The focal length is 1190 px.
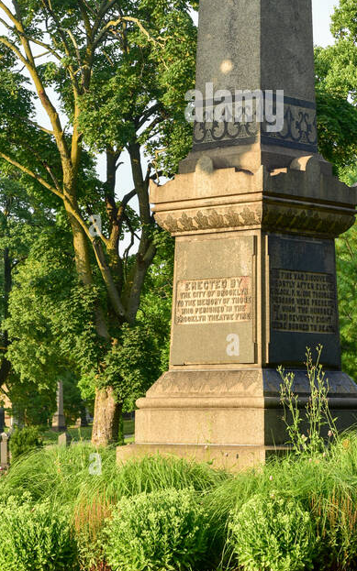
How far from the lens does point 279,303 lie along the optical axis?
1146 centimetres

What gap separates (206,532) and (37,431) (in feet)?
88.6

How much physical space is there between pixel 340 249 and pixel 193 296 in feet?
65.9

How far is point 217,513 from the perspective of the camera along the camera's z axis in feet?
31.1

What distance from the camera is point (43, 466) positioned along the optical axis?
37.7ft

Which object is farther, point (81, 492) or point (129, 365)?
point (129, 365)

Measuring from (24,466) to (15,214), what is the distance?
37.9 metres

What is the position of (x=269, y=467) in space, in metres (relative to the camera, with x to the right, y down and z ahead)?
(0.74, 1.47, 9.86)

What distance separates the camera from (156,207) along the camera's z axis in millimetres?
12520

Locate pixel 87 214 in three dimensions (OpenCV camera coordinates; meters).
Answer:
(-2.32, -1.81, 30.51)

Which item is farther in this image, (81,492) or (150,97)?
(150,97)

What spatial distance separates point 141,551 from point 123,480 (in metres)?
1.09

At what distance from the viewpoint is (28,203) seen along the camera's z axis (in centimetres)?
4776

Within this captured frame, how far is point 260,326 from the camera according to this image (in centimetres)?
1132

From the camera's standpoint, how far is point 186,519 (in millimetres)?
9161

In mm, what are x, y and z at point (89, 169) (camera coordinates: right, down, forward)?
(-2354, -3070, 31355)

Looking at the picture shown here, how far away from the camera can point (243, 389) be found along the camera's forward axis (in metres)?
11.1

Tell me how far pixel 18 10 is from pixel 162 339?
898 cm

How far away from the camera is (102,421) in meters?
29.2

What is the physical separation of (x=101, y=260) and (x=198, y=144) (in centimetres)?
1753

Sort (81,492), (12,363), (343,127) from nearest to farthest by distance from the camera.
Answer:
(81,492) < (343,127) < (12,363)

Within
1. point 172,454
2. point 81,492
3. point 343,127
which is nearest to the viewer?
point 81,492

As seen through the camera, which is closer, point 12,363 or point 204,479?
point 204,479
